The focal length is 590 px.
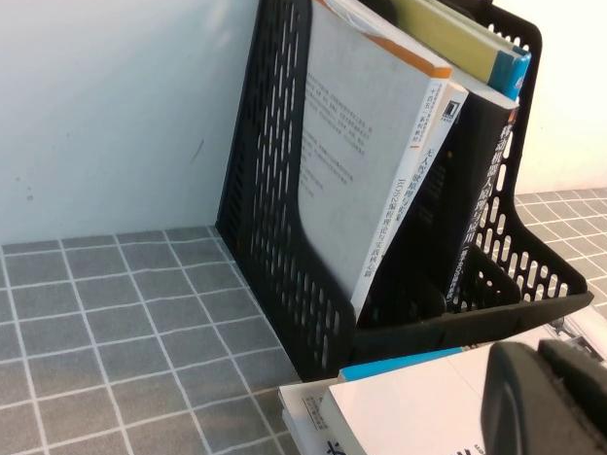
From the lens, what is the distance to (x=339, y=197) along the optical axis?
16.80 inches

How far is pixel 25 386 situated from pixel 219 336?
6.04 inches

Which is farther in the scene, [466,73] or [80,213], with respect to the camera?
[80,213]

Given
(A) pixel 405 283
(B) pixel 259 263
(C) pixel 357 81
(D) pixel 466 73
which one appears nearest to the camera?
(C) pixel 357 81

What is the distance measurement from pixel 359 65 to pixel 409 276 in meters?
0.183

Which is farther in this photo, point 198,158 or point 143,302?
point 198,158

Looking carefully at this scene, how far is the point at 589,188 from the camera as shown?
1036mm

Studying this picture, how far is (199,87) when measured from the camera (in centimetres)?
54.9

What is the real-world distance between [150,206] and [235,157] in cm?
10.0

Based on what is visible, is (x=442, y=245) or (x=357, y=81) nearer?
(x=357, y=81)

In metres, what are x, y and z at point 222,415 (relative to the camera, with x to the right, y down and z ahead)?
(-0.060, 0.140, 0.436)

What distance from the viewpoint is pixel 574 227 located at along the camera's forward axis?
88.9 cm

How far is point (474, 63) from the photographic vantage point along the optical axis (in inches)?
16.99

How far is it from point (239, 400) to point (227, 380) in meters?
0.022

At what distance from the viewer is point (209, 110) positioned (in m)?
0.568

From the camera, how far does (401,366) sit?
42.6cm

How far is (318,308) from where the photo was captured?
45.6 cm

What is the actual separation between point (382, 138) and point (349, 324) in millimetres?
134

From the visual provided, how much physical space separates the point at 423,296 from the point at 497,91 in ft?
0.541

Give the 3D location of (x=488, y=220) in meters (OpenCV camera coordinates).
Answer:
(0.199, -0.008, 0.634)

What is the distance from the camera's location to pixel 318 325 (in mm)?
458

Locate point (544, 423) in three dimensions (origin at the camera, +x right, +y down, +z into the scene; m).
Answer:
(0.033, 0.027, 0.081)

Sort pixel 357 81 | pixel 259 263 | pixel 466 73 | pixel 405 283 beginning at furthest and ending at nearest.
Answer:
pixel 259 263 > pixel 405 283 > pixel 466 73 > pixel 357 81
